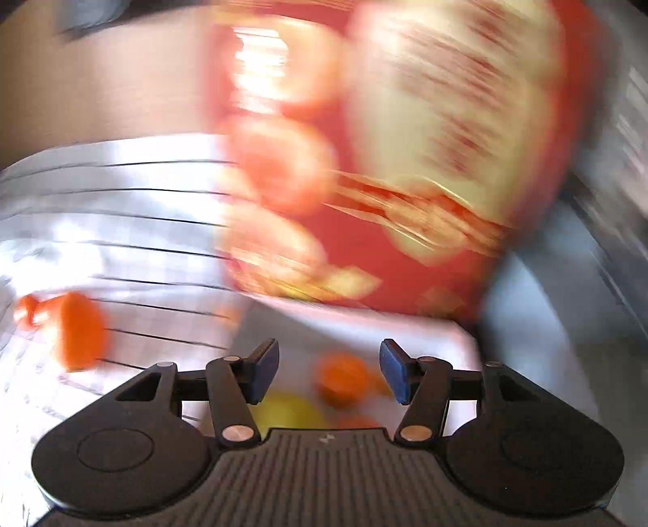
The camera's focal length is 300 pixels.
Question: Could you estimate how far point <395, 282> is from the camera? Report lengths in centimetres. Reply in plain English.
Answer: I'd estimate 22.0 centimeters.

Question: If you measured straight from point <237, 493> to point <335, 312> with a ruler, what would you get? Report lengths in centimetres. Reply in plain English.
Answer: Straight line: 19.9 centimeters.

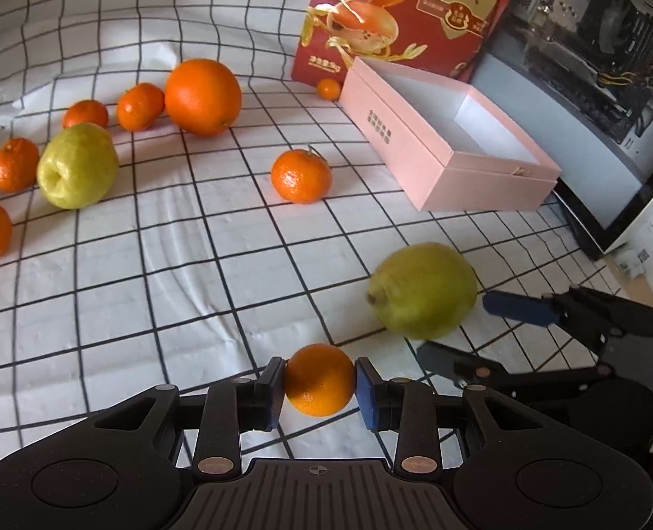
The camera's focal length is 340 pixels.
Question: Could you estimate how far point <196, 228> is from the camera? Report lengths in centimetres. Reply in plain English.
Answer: I'd estimate 22.4 centimeters.

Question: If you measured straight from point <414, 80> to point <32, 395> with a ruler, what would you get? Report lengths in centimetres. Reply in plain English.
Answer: Straight line: 49.5 centimeters.

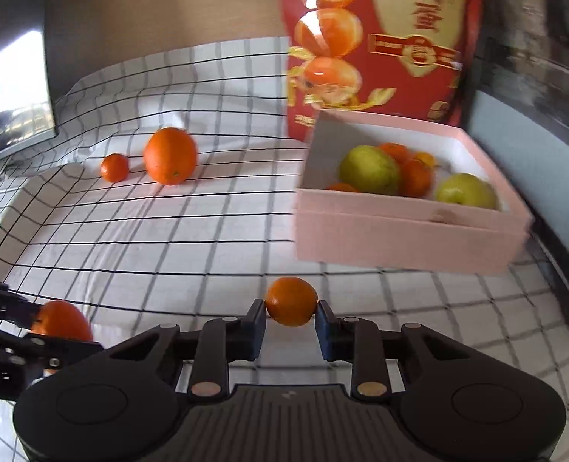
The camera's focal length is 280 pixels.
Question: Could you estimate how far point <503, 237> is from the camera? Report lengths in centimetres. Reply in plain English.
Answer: I'd estimate 17.5 centimeters.

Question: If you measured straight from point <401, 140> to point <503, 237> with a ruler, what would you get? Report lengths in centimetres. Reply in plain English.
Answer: Straight line: 20.0 centimeters.

